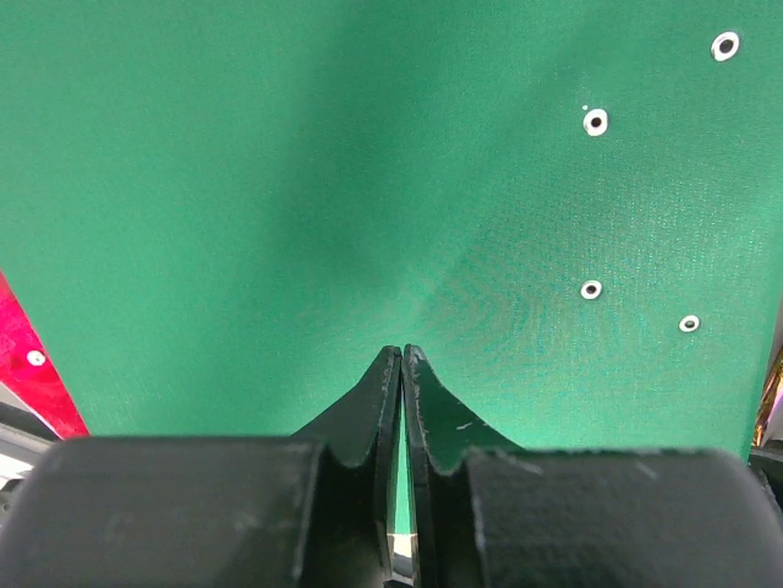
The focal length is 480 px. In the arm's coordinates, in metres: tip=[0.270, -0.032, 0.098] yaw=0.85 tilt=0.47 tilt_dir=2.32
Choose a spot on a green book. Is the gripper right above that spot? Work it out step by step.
Green book: pixel (306, 184)
Where the gripper would land: (397, 318)
Offset right in the picture: about -0.029 m
Offset up in the picture: about 0.048 m
Picture right, in the arm's axes = (cos(yaw), sin(yaw)) = (cos(0.85), sin(0.85)) = (0.660, 0.751)
Picture up, in the arm's axes = (-sin(yaw), cos(yaw)) = (-0.751, 0.660)
Move = offset right * picture right + offset up * picture up = -0.029 * (0.660, 0.751) + 0.048 * (-0.751, 0.660) = (-0.055, 0.010) m
New position = tip + move = (0.270, -0.032) + (-0.055, 0.010) = (0.215, -0.022) m
Length of the move = sqrt((-0.055)^2 + 0.010^2) = 0.056 m
Lined up (within 0.02 m)? 0.056 >= 0.02, so no
